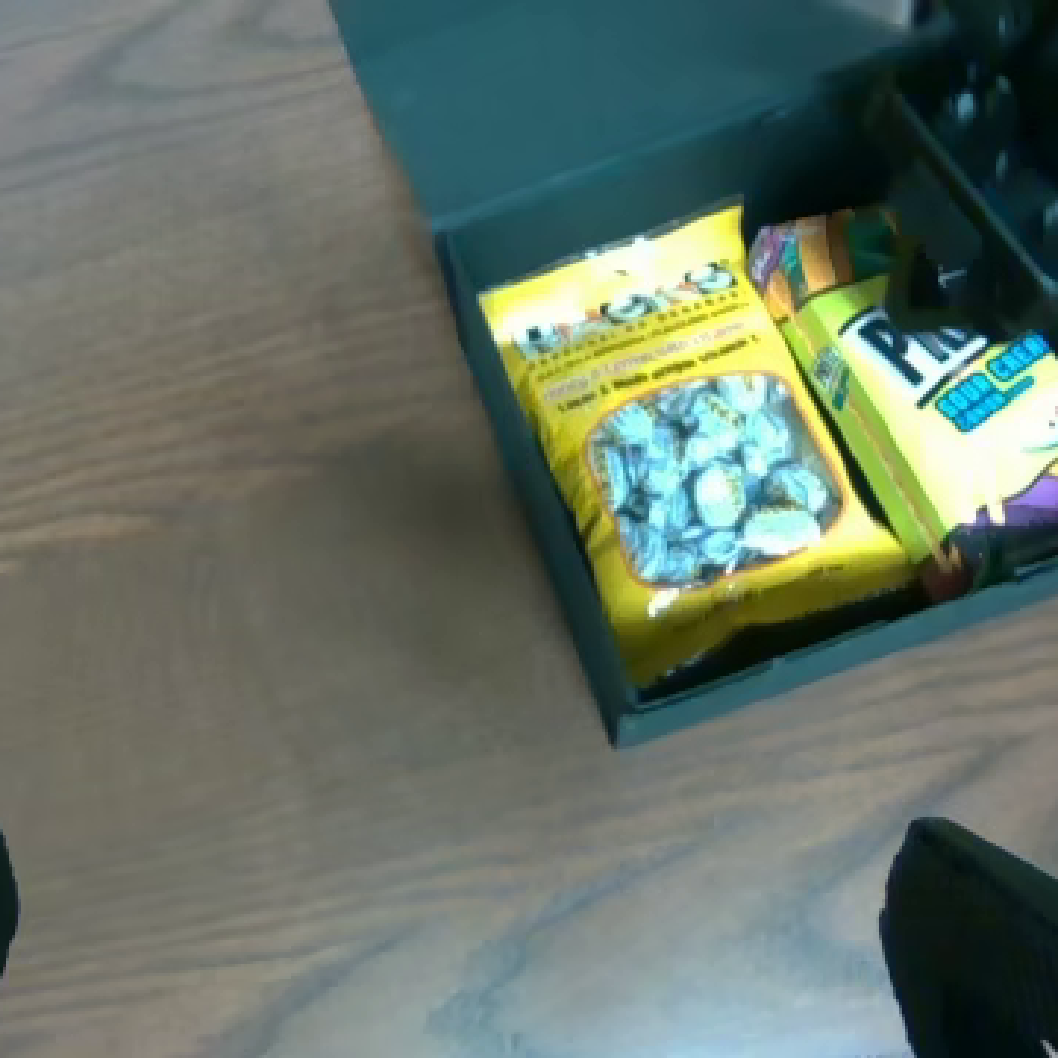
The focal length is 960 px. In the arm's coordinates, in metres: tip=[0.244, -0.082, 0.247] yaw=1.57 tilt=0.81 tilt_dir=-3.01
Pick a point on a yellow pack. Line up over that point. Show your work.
Yellow pack: pixel (736, 542)
Where the gripper would land: (536, 875)
Gap right in the image ≈ 0.074 m
Gap up in the image ≈ 0.110 m
Image right, in the arm's axes = (cos(yaw), sin(yaw)) = (cos(1.57), sin(1.57)) = (0.001, 1.000)
Image up, in the arm's axes = (-sin(yaw), cos(yaw)) = (-1.000, 0.001)
Move = gap right × image right + gap up × image up = 0.074 × (0.001, 1.000) + 0.110 × (-1.000, 0.001) = (-0.110, 0.074) m
Goal = tip + move = (0.244, -0.082) + (-0.110, 0.074) = (0.134, -0.008) m
Length of the move = √((-0.110)² + 0.074²) = 0.133 m
Already lined up (within 0.02 m)? 0.133 ≥ 0.02, so no
